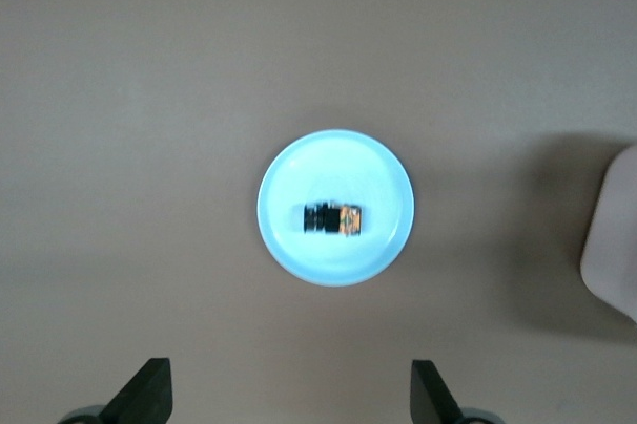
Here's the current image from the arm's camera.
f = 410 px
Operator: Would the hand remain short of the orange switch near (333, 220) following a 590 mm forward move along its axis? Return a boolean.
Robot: False
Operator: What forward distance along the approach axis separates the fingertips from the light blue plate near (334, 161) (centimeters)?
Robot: 33.0
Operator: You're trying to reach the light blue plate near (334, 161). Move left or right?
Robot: right
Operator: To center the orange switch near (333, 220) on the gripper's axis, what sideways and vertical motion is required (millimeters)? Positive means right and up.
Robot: [30, 43]
